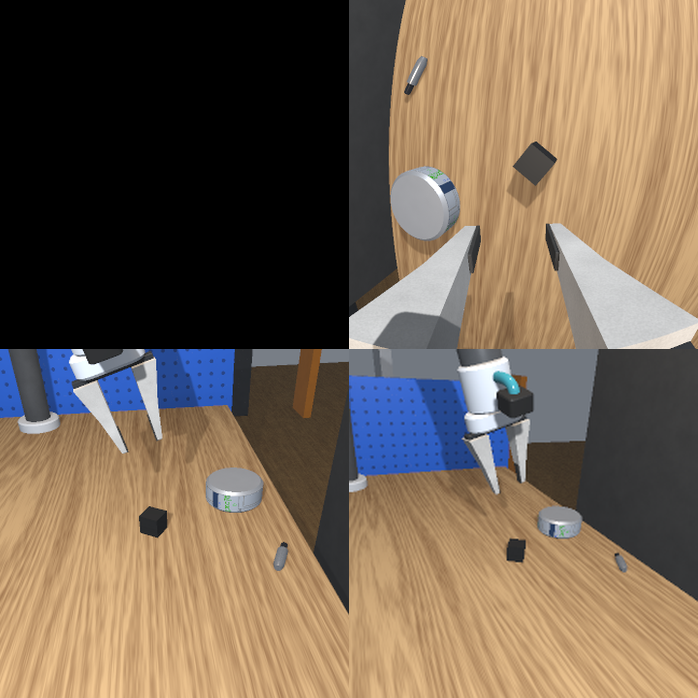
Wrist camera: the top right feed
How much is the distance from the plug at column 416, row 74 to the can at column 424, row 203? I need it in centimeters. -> I get 14.8 centimeters.
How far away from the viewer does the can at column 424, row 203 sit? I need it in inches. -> Looks like 9.6 inches.
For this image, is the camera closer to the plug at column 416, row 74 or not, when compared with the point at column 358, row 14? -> Yep
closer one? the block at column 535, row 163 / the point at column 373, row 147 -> The block at column 535, row 163 is in front.
